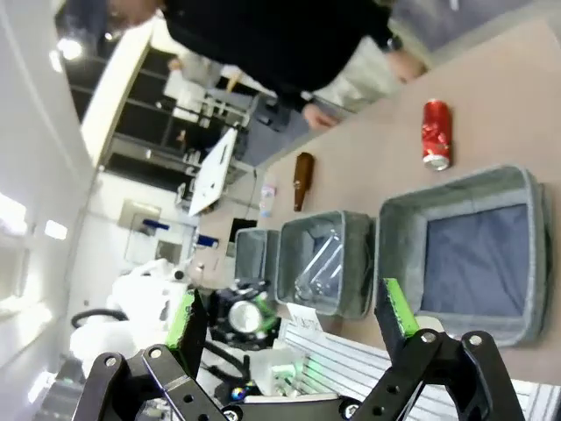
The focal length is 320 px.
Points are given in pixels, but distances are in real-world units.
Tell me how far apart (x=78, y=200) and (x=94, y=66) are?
2.178 meters

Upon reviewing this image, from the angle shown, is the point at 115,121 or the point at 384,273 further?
the point at 115,121

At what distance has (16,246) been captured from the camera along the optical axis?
2.259 m

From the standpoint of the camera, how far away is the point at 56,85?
2541mm

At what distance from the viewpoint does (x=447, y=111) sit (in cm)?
53.4

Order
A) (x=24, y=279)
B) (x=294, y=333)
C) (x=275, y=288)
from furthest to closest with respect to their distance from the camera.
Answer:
(x=24, y=279) > (x=294, y=333) > (x=275, y=288)

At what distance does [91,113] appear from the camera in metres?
4.332

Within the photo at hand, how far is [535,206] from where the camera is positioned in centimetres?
29.2

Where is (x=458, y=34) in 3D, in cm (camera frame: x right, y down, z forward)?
(110.1, -112.5, 154.1)

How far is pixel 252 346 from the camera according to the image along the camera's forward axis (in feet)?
1.679

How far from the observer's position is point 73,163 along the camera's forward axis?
149.60 inches

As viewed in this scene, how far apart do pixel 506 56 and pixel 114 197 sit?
583.0 centimetres

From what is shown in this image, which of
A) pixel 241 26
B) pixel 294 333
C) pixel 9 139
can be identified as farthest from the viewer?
pixel 9 139

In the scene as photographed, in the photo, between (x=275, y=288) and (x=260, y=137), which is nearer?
(x=275, y=288)

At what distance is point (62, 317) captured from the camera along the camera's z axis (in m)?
4.142

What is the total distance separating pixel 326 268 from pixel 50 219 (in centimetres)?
380.5

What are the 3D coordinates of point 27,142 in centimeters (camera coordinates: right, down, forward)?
(-232.3, -67.8, 223.3)

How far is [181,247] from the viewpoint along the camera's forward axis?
556.0 cm

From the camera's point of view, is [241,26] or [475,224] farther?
[241,26]

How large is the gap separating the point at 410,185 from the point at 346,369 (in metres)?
0.554

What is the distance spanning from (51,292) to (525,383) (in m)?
4.750

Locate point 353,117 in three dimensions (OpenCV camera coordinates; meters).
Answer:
(0.209, -0.282, 0.867)

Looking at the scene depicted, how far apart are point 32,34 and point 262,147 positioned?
3.287 m
